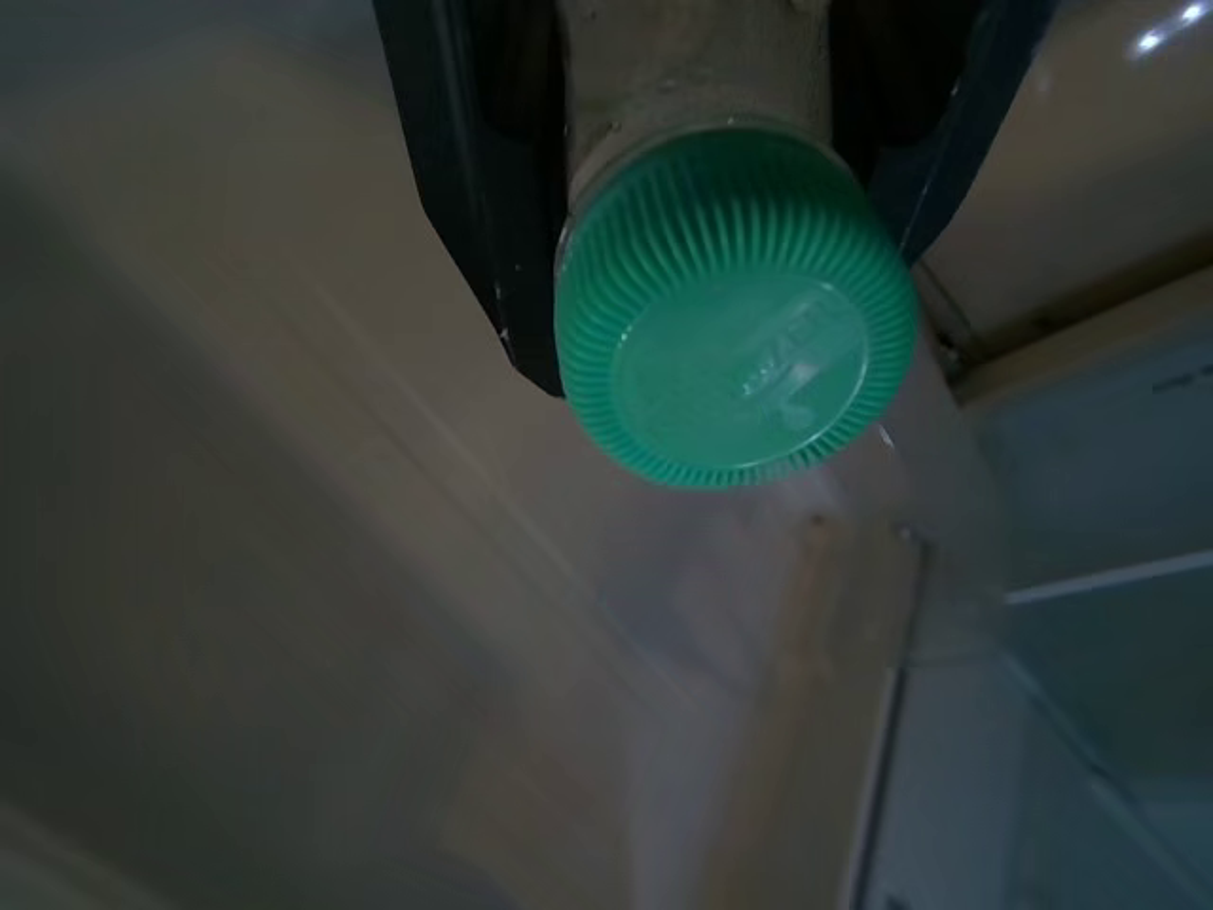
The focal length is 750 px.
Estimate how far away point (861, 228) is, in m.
0.061
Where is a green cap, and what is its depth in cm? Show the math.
Position in the image: (734, 292)
Endpoints: (568, 401), (879, 223)
Span in pixels = √((879 - 568)² + (401 - 223)²) = 358 px
True span ≈ 3.1 cm
Depth = focal length · true span / span in pixels = 750 · 3.1 / 358 = 6.5 cm
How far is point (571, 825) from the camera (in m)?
0.317
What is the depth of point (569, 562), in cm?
34.8
